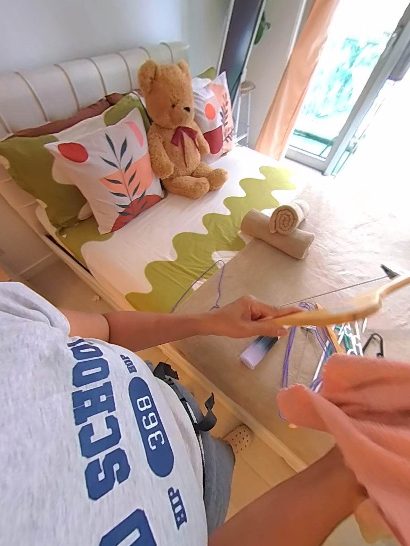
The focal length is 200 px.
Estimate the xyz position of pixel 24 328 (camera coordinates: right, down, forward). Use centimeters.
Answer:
(-15.6, 4.8, 17.6)

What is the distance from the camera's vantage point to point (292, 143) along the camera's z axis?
220.1 cm

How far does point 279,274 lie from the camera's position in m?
0.887

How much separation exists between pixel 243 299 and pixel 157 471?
213 mm

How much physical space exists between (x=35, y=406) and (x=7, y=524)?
0.056 meters

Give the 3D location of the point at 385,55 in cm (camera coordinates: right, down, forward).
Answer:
(124.4, -150.5, 141.1)

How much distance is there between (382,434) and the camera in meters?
0.199

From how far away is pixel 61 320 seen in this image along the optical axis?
235mm

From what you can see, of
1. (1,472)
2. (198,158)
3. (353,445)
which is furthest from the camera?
(198,158)

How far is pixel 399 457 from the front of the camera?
183 mm

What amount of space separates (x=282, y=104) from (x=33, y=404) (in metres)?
2.119

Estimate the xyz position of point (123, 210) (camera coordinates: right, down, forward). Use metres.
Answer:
(-0.373, -0.286, 0.934)

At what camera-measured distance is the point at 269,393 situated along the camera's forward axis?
64.2cm

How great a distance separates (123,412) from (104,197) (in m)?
0.937

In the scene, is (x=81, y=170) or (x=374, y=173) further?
(x=374, y=173)

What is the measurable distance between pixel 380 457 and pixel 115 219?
1.046 m

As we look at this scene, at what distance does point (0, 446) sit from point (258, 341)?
662 mm

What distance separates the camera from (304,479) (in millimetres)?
237

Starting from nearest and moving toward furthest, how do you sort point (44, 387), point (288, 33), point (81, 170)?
point (44, 387)
point (81, 170)
point (288, 33)

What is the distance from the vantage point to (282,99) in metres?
1.543

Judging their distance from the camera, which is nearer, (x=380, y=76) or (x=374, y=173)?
(x=380, y=76)

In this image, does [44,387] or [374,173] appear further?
[374,173]

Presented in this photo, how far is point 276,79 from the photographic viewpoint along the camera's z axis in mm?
1926
